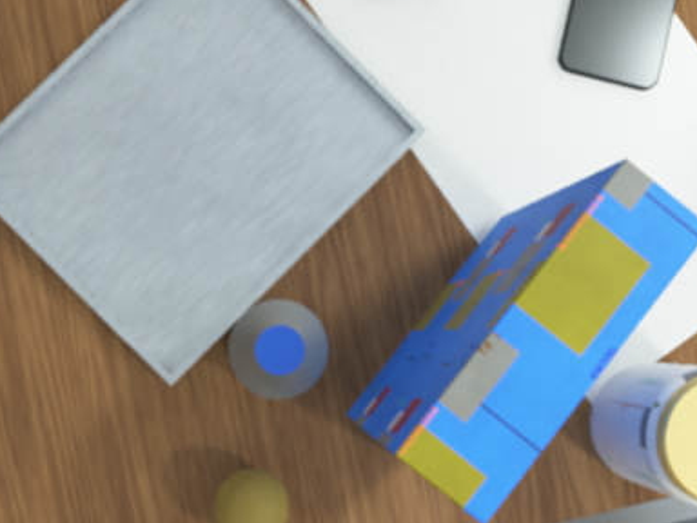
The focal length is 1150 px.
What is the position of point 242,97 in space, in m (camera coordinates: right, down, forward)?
(-0.078, -0.120, 0.844)

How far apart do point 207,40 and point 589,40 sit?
0.281 meters

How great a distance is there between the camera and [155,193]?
0.834 metres

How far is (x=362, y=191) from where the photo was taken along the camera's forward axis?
32.85 inches

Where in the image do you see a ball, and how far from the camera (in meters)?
(251, 505), 0.778 meters

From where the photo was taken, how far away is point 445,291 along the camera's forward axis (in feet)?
2.738

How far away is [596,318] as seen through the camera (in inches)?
22.34

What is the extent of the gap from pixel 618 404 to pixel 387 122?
10.27 inches

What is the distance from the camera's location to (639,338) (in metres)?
0.861

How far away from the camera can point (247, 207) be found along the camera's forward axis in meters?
0.839

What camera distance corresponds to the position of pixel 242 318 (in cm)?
73.3

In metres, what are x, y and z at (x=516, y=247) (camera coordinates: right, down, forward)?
(0.099, -0.008, 0.683)

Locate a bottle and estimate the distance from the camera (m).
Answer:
(278, 349), 0.692 m

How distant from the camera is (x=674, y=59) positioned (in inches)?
34.50
